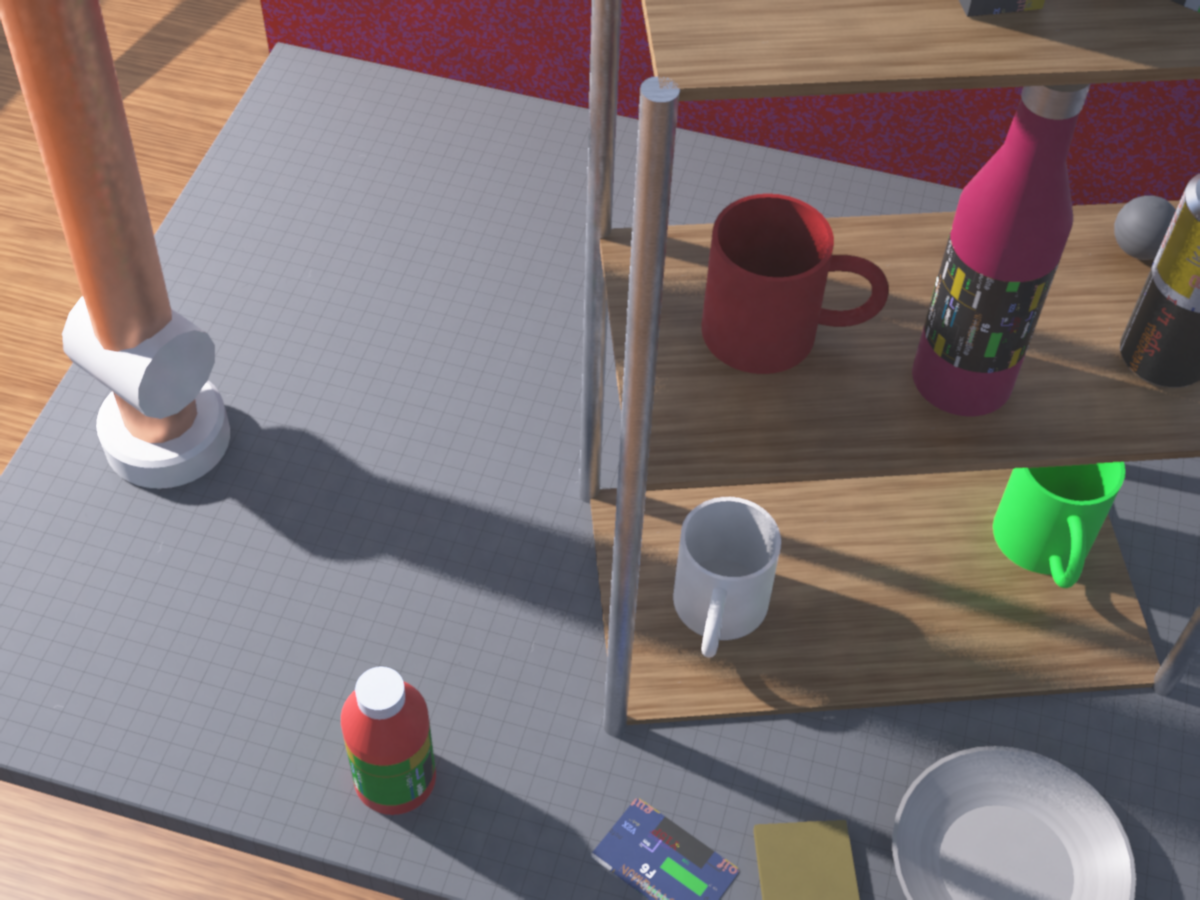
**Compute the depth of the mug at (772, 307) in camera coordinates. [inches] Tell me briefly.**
The camera is separated from the mug at (772, 307) by 35.9 inches.

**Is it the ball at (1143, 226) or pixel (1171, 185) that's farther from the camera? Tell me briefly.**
Depth comparison of the ball at (1143, 226) and pixel (1171, 185): the farther is pixel (1171, 185).

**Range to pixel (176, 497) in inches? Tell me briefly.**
The z-distance from the camera to pixel (176, 497) is 49.2 inches.

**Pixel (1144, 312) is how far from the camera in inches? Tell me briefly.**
Pixel (1144, 312) appears at a camera distance of 36.7 inches.

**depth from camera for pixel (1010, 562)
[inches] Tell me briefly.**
Pixel (1010, 562) has a depth from the camera of 48.2 inches.

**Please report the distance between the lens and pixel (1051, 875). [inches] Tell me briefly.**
Pixel (1051, 875) sits 42.5 inches from the camera.

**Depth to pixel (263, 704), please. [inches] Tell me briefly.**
The depth of pixel (263, 704) is 45.1 inches.

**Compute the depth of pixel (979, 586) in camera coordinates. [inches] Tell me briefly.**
In this image, the depth of pixel (979, 586) is roughly 47.7 inches.

